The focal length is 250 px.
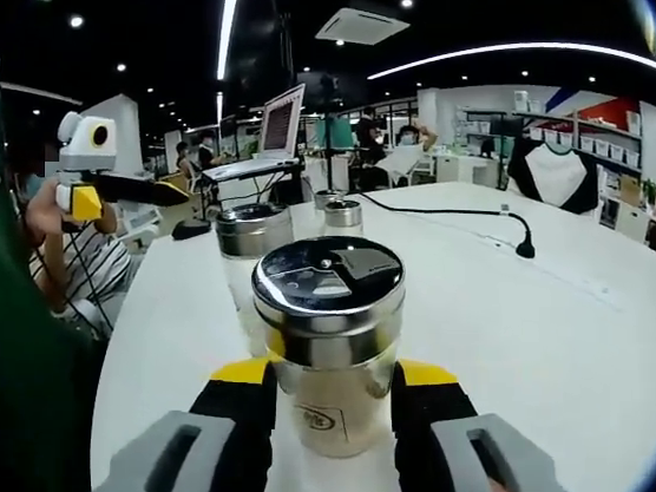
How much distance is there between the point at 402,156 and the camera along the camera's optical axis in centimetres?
230.4

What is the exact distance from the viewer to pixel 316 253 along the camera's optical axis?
9.2 cm

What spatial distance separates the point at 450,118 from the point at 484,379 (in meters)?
6.098

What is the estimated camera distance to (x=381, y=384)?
8.2 centimetres

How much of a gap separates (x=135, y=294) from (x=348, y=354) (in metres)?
0.368

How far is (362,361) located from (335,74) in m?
2.217

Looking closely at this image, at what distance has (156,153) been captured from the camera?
4.026m

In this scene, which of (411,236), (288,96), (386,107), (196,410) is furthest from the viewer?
(386,107)

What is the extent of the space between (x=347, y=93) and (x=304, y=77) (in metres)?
0.387

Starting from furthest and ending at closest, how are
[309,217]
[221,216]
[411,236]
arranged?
1. [309,217]
2. [411,236]
3. [221,216]

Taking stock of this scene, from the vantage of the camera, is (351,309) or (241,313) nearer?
(351,309)

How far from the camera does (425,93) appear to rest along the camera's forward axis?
474.7cm

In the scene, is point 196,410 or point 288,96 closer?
point 196,410

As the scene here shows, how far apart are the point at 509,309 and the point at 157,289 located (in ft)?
1.490

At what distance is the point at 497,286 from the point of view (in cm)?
25.5

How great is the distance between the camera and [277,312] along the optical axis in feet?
0.224

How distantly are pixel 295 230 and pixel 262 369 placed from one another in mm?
401

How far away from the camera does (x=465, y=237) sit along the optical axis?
0.401 metres

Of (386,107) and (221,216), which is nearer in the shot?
(221,216)

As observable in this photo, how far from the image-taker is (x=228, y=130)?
387.9 centimetres

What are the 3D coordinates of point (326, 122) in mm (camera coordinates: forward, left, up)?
(1747, 18, 954)

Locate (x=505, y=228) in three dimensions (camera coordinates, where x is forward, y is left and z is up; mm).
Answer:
(435, -380, 40)

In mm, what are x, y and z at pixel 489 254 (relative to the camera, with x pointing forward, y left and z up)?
(333, -254, -12)
